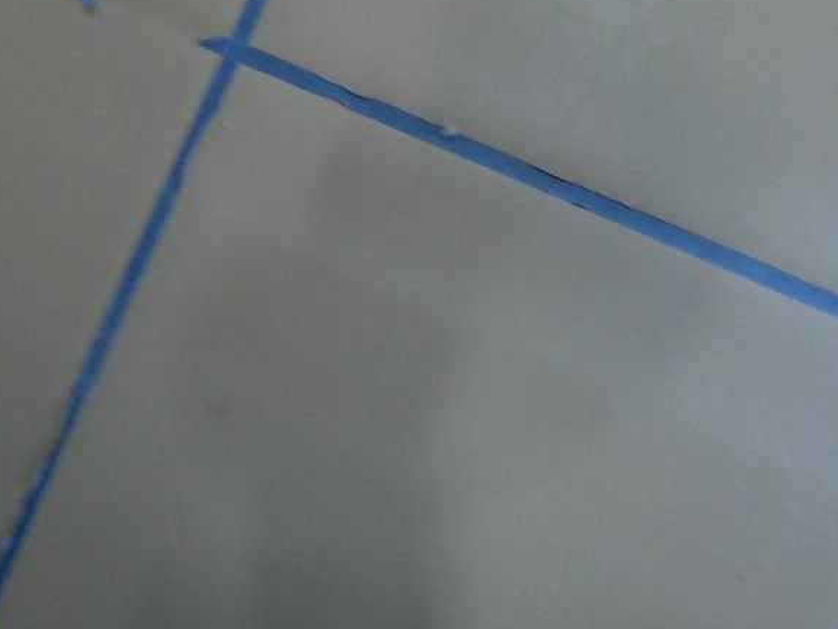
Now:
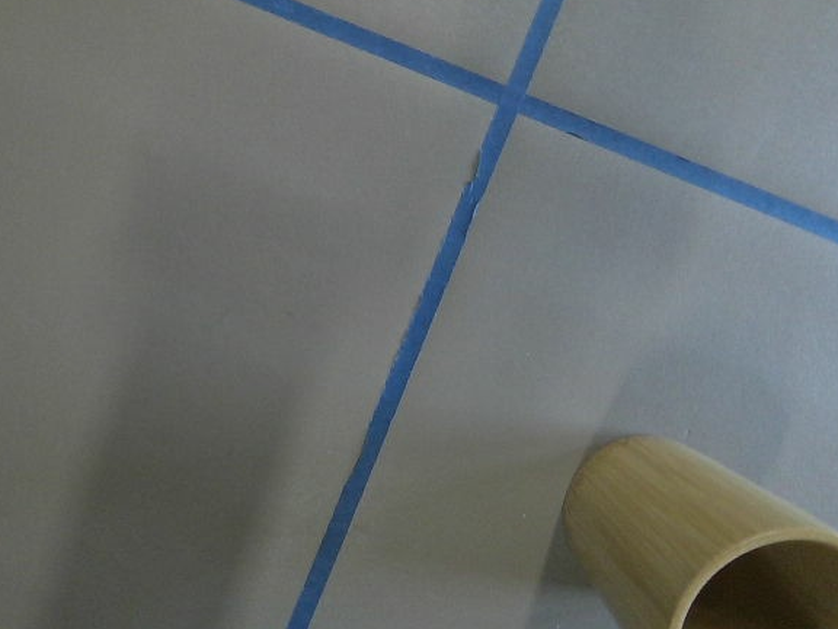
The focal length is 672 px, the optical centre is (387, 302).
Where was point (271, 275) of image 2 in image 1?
[728, 539]
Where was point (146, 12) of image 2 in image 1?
[614, 272]
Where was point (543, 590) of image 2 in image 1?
out of view
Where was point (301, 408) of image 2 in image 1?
out of view
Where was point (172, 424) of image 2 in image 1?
out of view
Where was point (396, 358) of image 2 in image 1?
out of view
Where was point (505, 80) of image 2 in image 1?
out of view
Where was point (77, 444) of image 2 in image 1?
out of view
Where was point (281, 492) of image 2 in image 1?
out of view
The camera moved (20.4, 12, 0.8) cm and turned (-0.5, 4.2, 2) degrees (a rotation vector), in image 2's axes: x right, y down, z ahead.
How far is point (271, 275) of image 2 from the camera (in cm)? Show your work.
Match in image 1: (728, 539)
Lens distortion: small
Corrected for the turn = (728, 539) rotated by (0.5, -4.2, -2) degrees = (675, 514)
Shift in x = 675 - 271 = 404 px
Pixels from centre = 675 - 387 = 288 px
Depth = (focal length * move right - pixels from centre * move ahead) / shift = (672 * 20.4 - 288 * 0.8) / 404 = (13708.8 - 230.4) / 404 = 13478.4 / 404 = 33.4 cm
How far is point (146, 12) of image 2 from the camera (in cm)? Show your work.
Match in image 1: (614, 272)
Lens distortion: small
Corrected for the turn = (614, 272) rotated by (0.5, -4.2, -2) degrees = (559, 260)
Shift in x = 559 - 146 = 413 px
Pixels from centre = 559 - 387 = 172 px
Depth = (focal length * move right - pixels from centre * move ahead) / shift = (672 * 20.4 - 172 * 0.8) / 413 = (13708.8 - 137.6) / 413 = 13571.2 / 413 = 32.9 cm
